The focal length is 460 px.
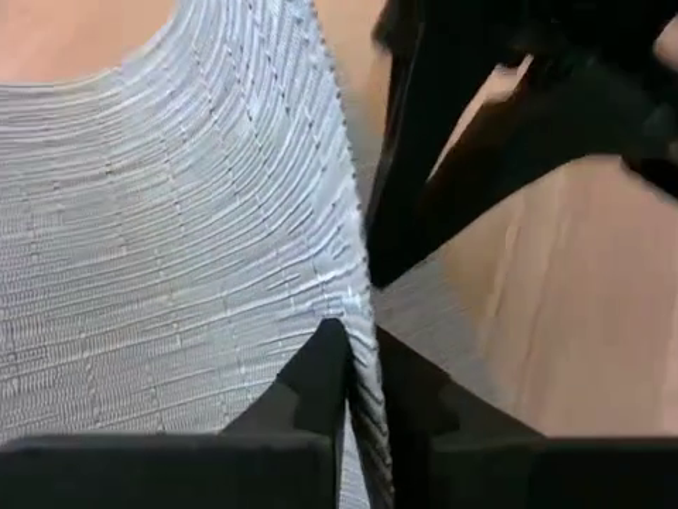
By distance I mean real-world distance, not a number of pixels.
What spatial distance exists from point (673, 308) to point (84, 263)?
11.01 inches

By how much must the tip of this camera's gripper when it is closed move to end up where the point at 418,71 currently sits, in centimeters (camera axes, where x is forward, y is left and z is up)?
(0.7, -1.8, 6.6)

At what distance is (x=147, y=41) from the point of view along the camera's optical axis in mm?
223

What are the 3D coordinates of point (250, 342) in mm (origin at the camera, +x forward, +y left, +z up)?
(179, 35, -35)

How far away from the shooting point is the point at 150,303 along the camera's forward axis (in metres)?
0.18

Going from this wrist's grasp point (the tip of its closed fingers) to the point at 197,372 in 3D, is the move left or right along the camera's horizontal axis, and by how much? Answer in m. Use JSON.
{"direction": "left", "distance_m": 0.058}

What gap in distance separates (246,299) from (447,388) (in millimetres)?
122

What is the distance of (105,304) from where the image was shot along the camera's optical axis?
6.90 inches

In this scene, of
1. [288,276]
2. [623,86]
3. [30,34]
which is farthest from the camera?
[30,34]

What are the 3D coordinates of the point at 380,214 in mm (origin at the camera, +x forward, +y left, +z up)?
(132, -12, 11)

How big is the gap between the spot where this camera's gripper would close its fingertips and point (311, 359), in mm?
30

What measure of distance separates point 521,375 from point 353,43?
18.9 centimetres

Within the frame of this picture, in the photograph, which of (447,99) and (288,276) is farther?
(288,276)

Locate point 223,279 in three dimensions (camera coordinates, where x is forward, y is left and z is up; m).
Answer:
(0.183, 0.047, -0.010)

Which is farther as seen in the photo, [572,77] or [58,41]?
[58,41]

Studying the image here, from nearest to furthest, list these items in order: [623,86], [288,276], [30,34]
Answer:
1. [623,86]
2. [288,276]
3. [30,34]

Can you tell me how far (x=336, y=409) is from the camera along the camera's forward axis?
66mm

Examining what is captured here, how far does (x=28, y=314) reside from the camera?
0.17 m

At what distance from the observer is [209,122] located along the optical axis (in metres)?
0.19

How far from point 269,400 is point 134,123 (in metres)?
0.17

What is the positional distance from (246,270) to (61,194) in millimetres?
84

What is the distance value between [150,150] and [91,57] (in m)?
0.07

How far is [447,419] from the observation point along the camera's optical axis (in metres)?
0.06

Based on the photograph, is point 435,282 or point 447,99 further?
point 435,282

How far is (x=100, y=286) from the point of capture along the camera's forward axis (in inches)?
6.95

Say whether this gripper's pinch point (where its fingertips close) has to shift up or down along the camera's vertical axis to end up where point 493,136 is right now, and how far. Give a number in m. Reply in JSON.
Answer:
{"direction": "up", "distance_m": 0.052}

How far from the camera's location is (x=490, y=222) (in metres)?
0.23
